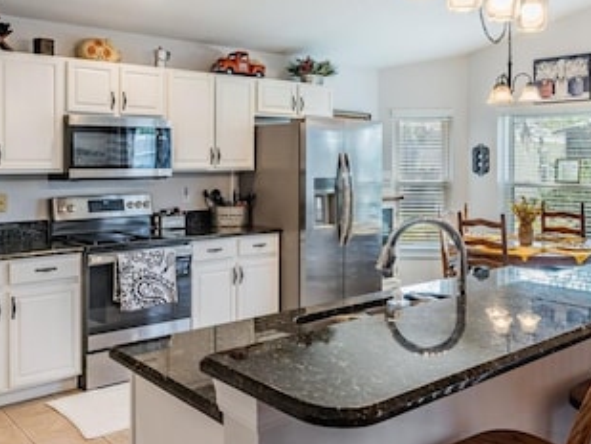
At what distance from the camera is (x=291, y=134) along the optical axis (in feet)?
15.4

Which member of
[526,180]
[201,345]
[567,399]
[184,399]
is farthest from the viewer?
[526,180]

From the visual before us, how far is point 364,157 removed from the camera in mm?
5051

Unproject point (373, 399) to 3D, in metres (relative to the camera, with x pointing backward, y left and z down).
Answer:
(-1.07, -0.13, 0.29)

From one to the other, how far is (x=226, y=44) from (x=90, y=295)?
2.42 m

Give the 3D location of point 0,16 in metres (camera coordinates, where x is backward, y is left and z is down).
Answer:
(-3.97, 1.95, -1.36)

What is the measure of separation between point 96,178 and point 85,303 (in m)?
0.85

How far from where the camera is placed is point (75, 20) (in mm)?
4208

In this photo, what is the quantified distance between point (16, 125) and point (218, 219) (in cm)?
173

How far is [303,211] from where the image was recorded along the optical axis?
4682mm

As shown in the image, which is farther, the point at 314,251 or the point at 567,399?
the point at 314,251

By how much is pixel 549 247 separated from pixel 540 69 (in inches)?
78.6

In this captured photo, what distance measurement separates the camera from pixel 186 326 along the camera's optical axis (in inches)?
167

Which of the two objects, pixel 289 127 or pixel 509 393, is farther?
pixel 289 127

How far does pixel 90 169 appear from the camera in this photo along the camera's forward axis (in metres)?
3.98

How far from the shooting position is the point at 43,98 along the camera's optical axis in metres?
3.83

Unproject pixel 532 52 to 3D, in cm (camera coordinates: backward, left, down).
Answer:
(-591, -222, -160)

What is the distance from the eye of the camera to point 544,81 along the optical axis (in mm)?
5793

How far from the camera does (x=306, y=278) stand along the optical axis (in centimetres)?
475

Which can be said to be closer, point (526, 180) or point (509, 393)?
point (509, 393)

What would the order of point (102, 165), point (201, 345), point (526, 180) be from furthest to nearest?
1. point (526, 180)
2. point (102, 165)
3. point (201, 345)

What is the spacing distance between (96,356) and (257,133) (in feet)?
6.94

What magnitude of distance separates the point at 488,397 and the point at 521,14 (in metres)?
1.15
